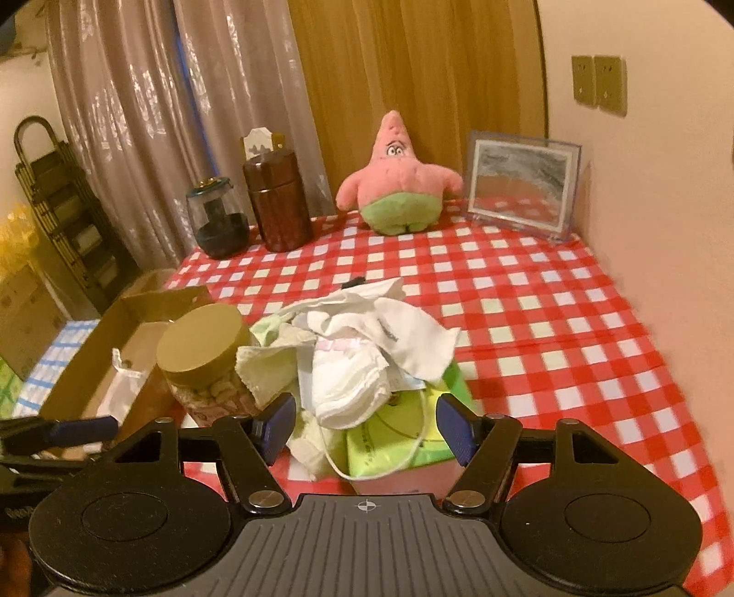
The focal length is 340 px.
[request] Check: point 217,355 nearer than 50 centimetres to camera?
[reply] yep
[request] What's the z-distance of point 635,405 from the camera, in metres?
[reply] ~0.277 metres
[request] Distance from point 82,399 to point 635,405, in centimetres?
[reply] ~76.7 centimetres
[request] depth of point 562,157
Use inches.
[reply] ~18.5 inches
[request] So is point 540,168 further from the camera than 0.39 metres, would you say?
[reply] yep
